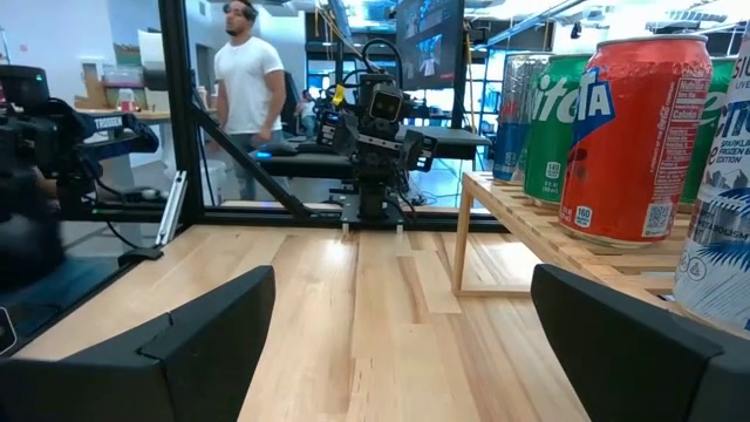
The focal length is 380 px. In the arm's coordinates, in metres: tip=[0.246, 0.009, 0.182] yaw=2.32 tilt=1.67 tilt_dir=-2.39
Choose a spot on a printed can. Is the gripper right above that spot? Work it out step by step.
Printed can: at (711, 279)
Spot straight below the gripper: below the image
Gap right in the image ≈ 0.130 m
Gap up in the image ≈ 0.043 m
Image right, in the arm's axes = (cos(yaw), sin(yaw)) = (cos(2.32), sin(2.32)) = (-0.681, 0.732)
Image up, in the arm's axes = (-sin(yaw), cos(yaw)) = (-0.732, -0.681)
Move = gap right × image right + gap up × image up = 0.130 × (-0.681, 0.732) + 0.043 × (-0.732, -0.681) = (-0.120, 0.066) m
New position = tip + move = (0.246, 0.009) + (-0.120, 0.066) = (0.126, 0.075) m
Distance to move = √((-0.120)² + 0.066²) = 0.137 m
Lined up (within 0.02 m)? 0.137 ≥ 0.02, so no
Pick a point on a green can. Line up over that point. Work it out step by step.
Green can: at (556, 83)
Spot straight below the gripper: below the image
Gap right in the image ≈ 0.130 m
Gap up in the image ≈ 0.213 m
Image right, in the arm's axes = (cos(yaw), sin(yaw)) = (cos(2.32), sin(2.32)) = (-0.681, 0.732)
Image up, in the arm's axes = (-sin(yaw), cos(yaw)) = (-0.732, -0.681)
Move = gap right × image right + gap up × image up = 0.130 × (-0.681, 0.732) + 0.213 × (-0.732, -0.681) = (-0.244, -0.050) m
New position = tip + move = (0.246, 0.009) + (-0.244, -0.050) = (0.002, -0.041) m
Distance to move = √((-0.244)² + (-0.050)²) = 0.249 m
Lined up before moving (within 0.02 m)? 0.249 ≥ 0.02, so no
